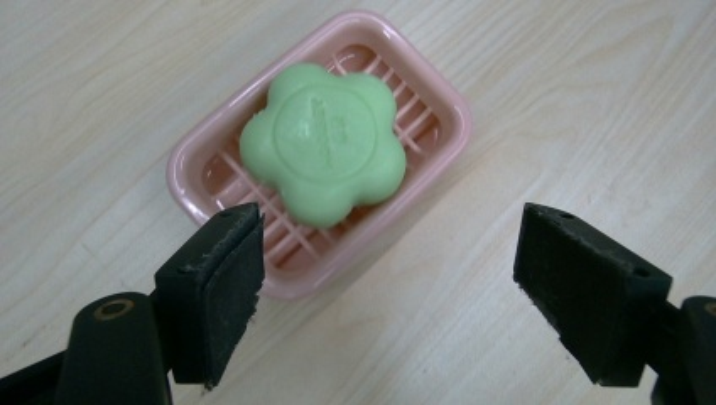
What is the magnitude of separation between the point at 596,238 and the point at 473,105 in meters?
0.136

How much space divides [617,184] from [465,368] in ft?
0.422

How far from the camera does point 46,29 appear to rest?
0.186m

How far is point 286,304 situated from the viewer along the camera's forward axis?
178mm

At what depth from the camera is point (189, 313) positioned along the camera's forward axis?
0.216 ft

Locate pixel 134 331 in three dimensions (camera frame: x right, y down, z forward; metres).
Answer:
(-0.036, 0.021, 0.059)

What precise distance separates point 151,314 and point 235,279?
1.8 centimetres

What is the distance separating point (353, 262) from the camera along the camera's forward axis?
18.3 cm

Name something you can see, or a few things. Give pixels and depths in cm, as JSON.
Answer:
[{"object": "green flower-shaped soap", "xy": [325, 154], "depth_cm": 13.5}, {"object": "pink ribbed soap dish", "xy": [439, 105], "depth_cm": 17.1}]

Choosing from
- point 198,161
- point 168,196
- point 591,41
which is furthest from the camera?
point 591,41

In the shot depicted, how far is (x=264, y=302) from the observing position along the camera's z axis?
17.8cm

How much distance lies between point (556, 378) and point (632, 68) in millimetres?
176

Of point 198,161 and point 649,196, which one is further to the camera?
point 649,196

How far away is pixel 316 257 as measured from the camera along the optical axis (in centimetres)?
16.1

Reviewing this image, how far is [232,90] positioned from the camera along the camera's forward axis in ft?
0.621

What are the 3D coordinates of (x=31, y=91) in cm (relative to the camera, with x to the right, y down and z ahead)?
(-16.3, -5.5, 18.2)

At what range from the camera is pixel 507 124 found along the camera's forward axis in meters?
0.198
